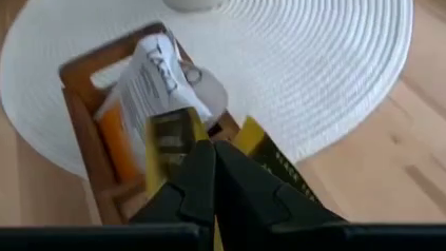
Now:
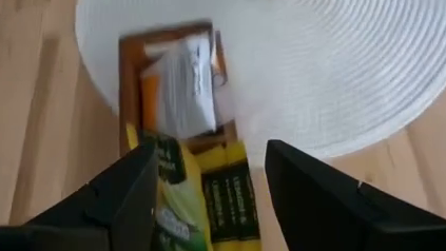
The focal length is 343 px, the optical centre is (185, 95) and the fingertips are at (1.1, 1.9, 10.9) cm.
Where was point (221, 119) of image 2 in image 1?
[214, 110]
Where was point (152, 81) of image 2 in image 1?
[112, 114]
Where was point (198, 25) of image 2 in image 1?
[149, 27]
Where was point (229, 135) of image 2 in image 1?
[230, 130]
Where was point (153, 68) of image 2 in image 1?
[109, 99]
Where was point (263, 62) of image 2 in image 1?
[228, 71]
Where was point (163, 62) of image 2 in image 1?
[120, 84]
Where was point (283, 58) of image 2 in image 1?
[247, 60]
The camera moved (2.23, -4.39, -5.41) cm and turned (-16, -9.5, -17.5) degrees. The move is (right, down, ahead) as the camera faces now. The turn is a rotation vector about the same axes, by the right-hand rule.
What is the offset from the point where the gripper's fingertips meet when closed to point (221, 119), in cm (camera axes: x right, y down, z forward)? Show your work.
In image 1: (214, 110)
Lens distortion: small
Corrected for the turn = (214, 110) rotated by (16, 9.5, 17.5) degrees = (282, 31)
Parallax in y = 31 - 119 = -88 px
Pixels from centre = 31 - 95 = -64 px
Depth = (focal length * move down - pixels from centre * move ahead) / parallax = (343 * (-4.39) - (-64) * (-5.41)) / (-88) = (-1505.77 - 346.24) / (-88) = -1852.01 / (-88) = 21.0 cm
Right of the camera = (x - centre x) * depth / focal length = (221 - 185) * 21.0 / 343 = 2.2 cm
Down from the camera = (y - centre y) * depth / focal length = (119 - 95) * 21.0 / 343 = 1.5 cm
From the fingertips = (right, down, depth) - fingertips = (2.2, 1.5, 21.0) - (1.1, 1.9, 10.9) = (1.1, -0.4, 10.1) cm
Would the fingertips close on that exact spot? no
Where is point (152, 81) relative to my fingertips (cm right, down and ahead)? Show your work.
In image 1: (112, 114)
Lens distortion: small
Corrected for the turn = (112, 114) rotated by (16, 9.5, 17.5) degrees = (181, 4)
Parallax in y = 4 - 81 = -77 px
Pixels from centre = 4 - 95 = -91 px
Depth = (focal length * move down - pixels from centre * move ahead) / parallax = (343 * (-4.39) - (-91) * (-5.41)) / (-77) = (-1505.77 - 492.31) / (-77) = -1998.08 / (-77) = 25.9 cm
Right of the camera = (x - centre x) * depth / focal length = (152 - 185) * 25.9 / 343 = -2.5 cm
Down from the camera = (y - centre y) * depth / focal length = (81 - 95) * 25.9 / 343 = -1.1 cm
From the fingertips = (right, down, depth) - fingertips = (-2.5, -1.1, 25.9) - (1.1, 1.9, 10.9) = (-3.6, -3.0, 15.0) cm
Would the fingertips close on that exact spot? no
